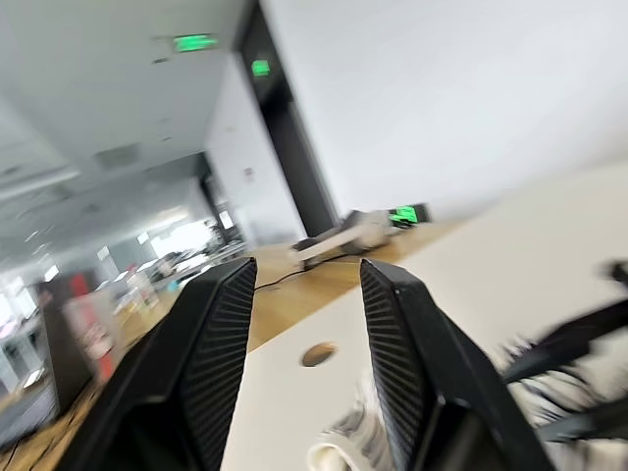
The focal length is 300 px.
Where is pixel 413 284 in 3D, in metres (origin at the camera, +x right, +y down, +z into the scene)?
(0.023, 0.008, 0.071)

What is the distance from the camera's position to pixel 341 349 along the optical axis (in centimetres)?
36.1

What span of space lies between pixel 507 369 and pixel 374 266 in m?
0.132

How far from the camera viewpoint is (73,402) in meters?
0.532

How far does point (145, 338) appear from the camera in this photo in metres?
0.059

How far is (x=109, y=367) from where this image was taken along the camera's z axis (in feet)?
1.935

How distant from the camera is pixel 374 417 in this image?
0.773 ft

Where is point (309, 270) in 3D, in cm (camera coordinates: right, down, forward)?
(-2.3, 5.2, 83.5)

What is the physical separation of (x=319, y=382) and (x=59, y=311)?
0.534 metres

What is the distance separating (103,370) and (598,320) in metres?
0.739

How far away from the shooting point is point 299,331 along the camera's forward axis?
0.458m

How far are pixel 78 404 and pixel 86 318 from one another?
0.153 m

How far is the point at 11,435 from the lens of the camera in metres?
0.469

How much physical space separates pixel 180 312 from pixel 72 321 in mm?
672

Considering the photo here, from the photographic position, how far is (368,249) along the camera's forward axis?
2.528 feet

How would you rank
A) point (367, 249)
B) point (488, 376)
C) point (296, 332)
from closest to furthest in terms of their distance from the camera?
point (488, 376) → point (296, 332) → point (367, 249)

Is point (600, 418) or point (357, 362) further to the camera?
point (357, 362)

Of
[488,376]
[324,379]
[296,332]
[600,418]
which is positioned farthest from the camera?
[296,332]

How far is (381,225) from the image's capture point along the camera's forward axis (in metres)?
0.767

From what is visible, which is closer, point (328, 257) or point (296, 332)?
point (296, 332)

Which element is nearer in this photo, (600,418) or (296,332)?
(600,418)

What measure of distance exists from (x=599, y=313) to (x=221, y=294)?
0.187 m

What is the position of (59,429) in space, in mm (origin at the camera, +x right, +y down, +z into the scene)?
(-398, 274, 451)
